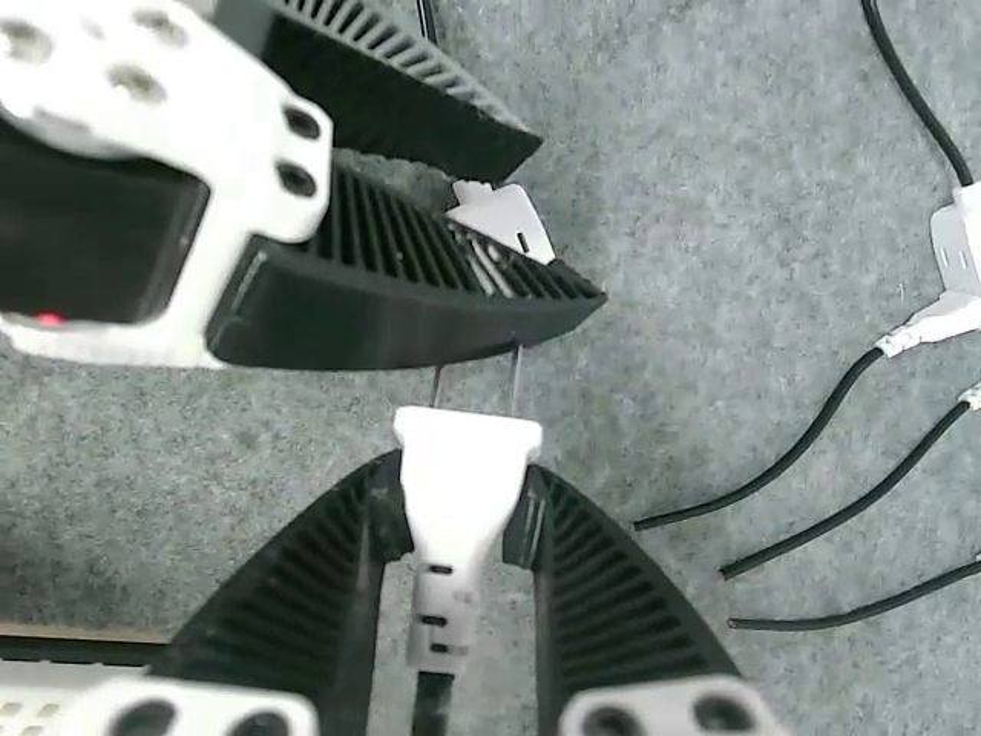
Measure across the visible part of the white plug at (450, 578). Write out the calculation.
Real size ~ 4.6 cm
Edge pixels: (439, 672), (470, 413)
Apparent size = sqrt((470 - 439)**2 + (672 - 413)**2) = 261 px
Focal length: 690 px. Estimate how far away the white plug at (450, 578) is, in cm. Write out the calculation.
Distance = focal length * real size / apparent size = 690 * 4.6 / 261 = 12.2 cm
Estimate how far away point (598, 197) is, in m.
0.250
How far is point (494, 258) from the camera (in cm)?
11.8
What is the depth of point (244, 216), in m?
0.078
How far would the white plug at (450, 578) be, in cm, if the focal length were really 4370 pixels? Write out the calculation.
Distance = focal length * real size / apparent size = 4370 * 4.6 / 261 = 77.0 cm
